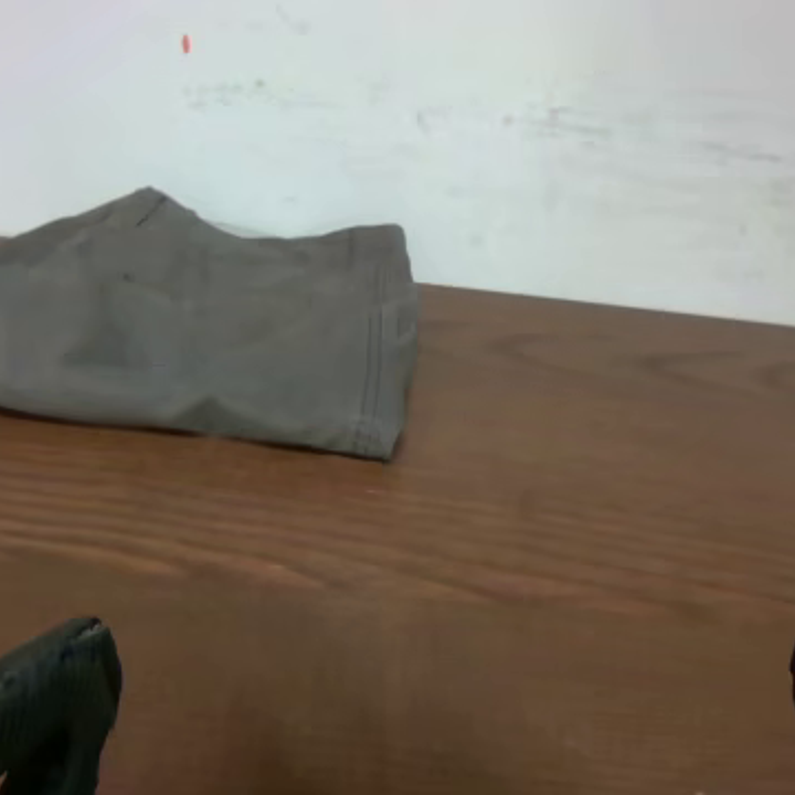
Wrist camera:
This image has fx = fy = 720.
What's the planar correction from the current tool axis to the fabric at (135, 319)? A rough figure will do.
19 cm to the left, then 7 cm down
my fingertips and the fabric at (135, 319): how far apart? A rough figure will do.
around 40 cm
